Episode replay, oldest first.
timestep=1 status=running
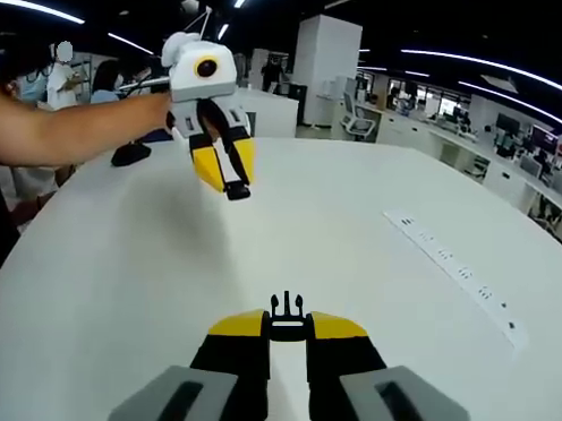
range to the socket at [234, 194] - 8 inches
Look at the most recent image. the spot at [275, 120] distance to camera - 82 inches
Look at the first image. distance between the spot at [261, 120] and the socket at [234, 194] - 79 inches
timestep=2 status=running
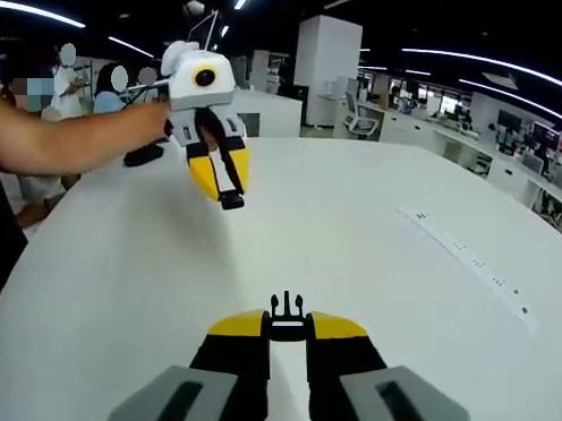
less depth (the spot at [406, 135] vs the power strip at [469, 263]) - the power strip at [469, 263]
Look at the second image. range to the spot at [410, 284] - 9 inches
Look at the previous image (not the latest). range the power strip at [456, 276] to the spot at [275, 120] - 82 inches
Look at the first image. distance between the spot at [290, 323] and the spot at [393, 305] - 5 inches
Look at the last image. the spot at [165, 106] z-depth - 11 inches
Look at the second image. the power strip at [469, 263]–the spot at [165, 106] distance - 19 inches
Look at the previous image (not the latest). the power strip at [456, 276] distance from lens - 9 inches
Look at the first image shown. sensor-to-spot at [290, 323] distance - 5 inches
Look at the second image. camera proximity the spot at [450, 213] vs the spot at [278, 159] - the spot at [450, 213]
